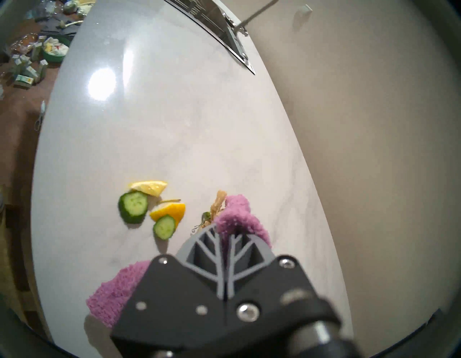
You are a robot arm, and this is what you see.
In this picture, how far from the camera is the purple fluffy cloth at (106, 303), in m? 0.086 meters.
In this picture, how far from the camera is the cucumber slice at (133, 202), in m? 0.147 meters.
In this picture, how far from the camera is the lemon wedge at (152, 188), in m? 0.163 meters.
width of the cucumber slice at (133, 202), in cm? 2.4 centimeters.
